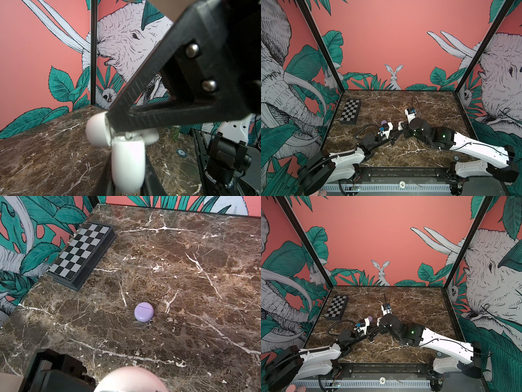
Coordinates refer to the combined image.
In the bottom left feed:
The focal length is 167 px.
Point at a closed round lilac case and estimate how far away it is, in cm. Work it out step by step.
Location: (143, 312)
Edge pixels: (134, 312), (154, 312)
Apparent size = 154 - 134 = 20 px
Real size ≈ 4.9 cm
Distance from the camera = focal length × real size / apparent size = 167 × 4.9 / 20 = 40.9 cm
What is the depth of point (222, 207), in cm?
55.0
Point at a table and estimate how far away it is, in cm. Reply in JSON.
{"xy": [260, 280], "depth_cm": 40.2}
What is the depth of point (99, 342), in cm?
43.3
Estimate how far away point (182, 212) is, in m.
0.58
